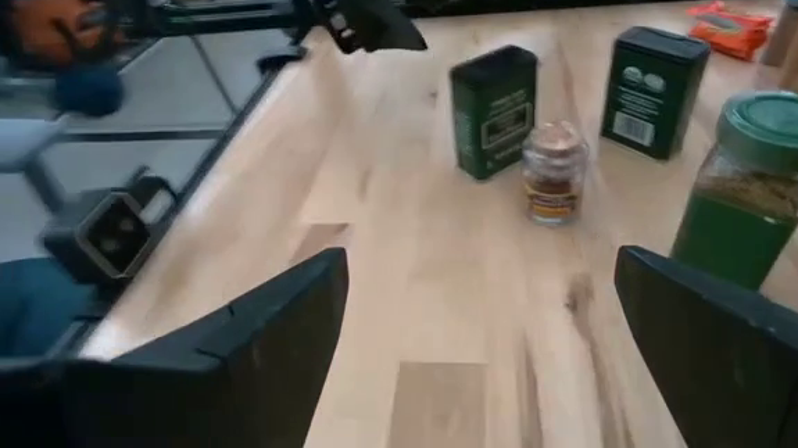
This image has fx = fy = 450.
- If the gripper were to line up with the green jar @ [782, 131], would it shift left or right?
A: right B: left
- A
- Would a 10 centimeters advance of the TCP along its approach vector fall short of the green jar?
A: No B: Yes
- A
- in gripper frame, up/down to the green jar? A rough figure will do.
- 2 centimeters up
